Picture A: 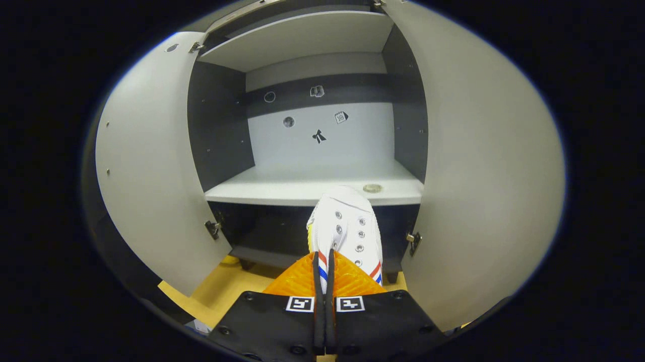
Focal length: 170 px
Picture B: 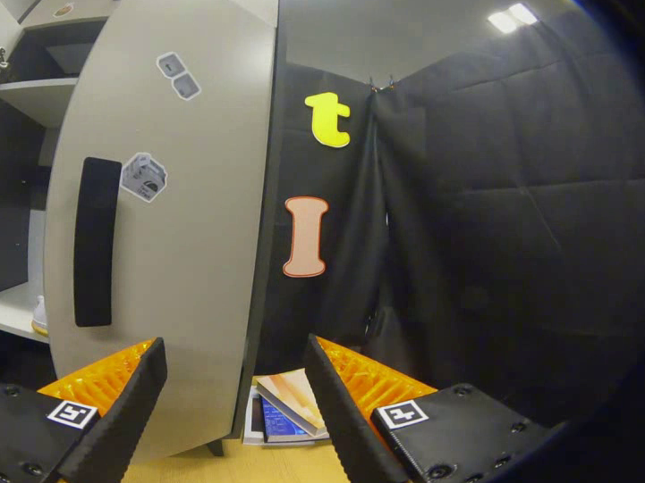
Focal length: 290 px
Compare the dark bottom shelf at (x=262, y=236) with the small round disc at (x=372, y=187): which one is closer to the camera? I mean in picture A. The small round disc
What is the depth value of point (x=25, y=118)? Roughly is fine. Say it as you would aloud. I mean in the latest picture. Two hundred eighty-two millimetres
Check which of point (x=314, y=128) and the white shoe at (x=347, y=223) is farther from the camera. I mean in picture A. Point (x=314, y=128)
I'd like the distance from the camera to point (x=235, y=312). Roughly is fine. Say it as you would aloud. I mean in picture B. Three hundred fifty-four millimetres
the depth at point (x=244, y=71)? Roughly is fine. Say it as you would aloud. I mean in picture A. Three hundred ninety-three millimetres
